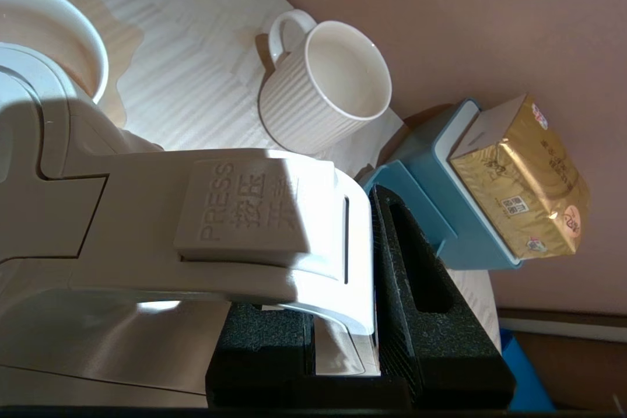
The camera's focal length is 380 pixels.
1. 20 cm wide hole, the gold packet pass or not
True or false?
True.
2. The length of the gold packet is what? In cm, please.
16.2 cm.
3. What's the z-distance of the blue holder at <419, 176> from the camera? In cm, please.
38.5 cm.
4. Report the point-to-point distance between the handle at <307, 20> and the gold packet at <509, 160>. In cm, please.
21.1 cm.
